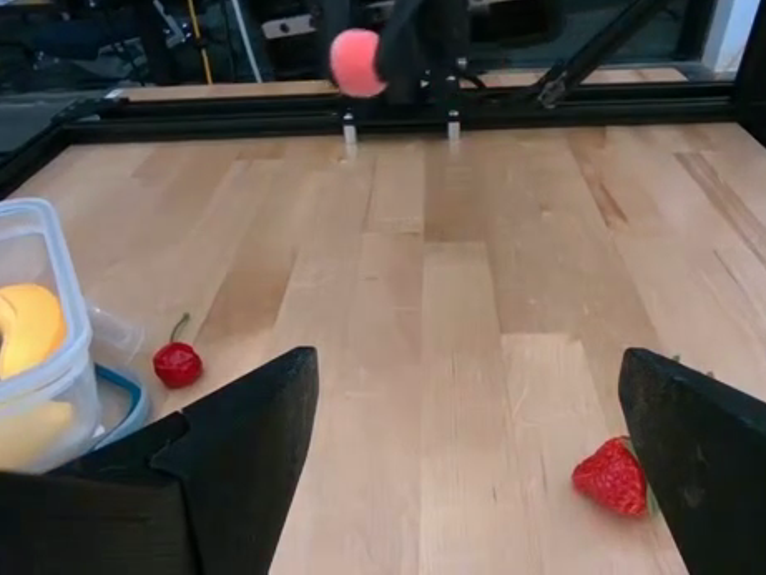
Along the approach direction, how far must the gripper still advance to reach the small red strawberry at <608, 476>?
Close to 91 millimetres.

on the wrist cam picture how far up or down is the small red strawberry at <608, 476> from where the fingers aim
Offset is 102 millimetres down.

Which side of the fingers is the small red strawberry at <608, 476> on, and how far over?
69 millimetres right or so.

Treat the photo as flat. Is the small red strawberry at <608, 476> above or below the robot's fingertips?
In the photo, the small red strawberry at <608, 476> is below the robot's fingertips.

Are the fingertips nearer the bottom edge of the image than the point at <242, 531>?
No.

